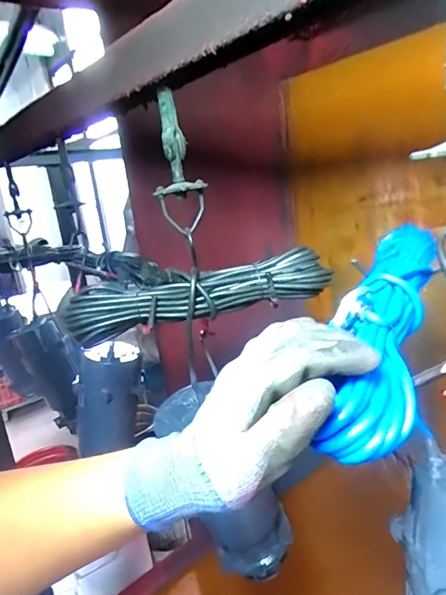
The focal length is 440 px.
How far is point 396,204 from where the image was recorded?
48.24 inches

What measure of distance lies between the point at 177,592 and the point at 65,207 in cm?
116.2

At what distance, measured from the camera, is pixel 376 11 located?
1384 millimetres

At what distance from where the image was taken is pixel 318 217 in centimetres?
138.6

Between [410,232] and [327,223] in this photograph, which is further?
[327,223]

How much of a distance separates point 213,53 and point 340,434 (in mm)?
416

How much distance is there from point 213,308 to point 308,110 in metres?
0.876

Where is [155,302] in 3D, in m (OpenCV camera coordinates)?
(-0.089, 0.007, 0.580)

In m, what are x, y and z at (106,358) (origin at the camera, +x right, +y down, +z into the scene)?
(-0.255, 0.133, 0.965)

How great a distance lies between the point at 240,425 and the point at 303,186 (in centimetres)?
120.6

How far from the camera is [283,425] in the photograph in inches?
10.20

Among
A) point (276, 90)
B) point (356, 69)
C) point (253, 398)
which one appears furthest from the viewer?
point (276, 90)

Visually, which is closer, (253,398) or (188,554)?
(253,398)

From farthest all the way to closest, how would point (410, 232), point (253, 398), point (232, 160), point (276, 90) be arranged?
1. point (232, 160)
2. point (276, 90)
3. point (410, 232)
4. point (253, 398)

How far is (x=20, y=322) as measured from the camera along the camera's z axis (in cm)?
157.8

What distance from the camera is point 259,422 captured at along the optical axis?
0.271 meters

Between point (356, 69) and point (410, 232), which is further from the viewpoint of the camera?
point (356, 69)

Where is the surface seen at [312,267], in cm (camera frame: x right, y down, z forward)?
(12.2, -4.1, 60.5)

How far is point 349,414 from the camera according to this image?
28.4 centimetres

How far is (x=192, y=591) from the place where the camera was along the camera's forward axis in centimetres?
132.5

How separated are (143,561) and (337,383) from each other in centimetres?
153.7

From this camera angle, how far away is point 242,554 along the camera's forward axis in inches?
30.47

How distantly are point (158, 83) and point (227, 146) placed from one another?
1.073 metres
